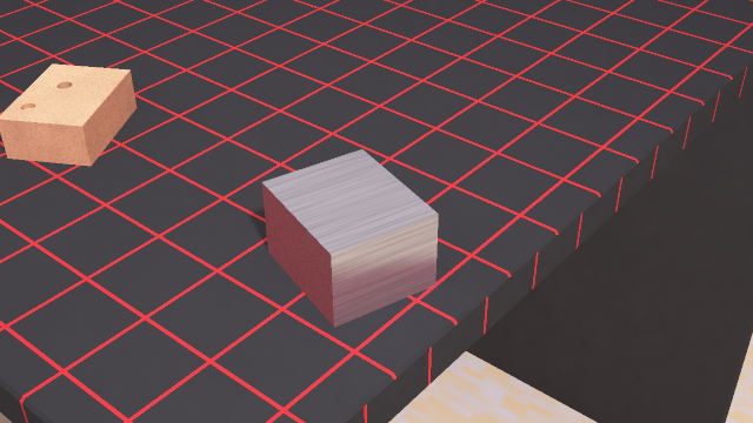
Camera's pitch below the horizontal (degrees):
35
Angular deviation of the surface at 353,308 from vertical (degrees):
0
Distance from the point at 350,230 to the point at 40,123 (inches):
9.5
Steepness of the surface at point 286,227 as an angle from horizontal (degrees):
90
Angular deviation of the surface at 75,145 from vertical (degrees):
0
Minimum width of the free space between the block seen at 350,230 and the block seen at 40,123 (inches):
5.9
